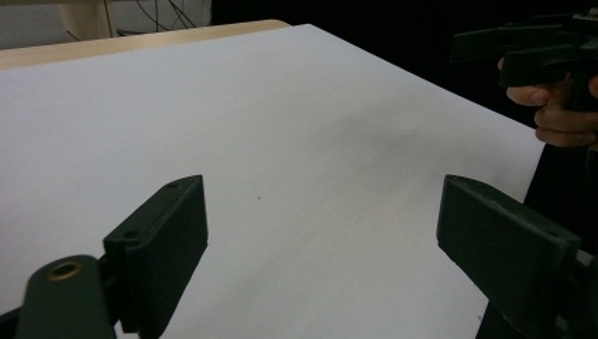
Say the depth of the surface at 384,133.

That's 408 mm.

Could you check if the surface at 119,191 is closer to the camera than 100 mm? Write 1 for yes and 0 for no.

0

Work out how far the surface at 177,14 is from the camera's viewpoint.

Close to 1601 mm.

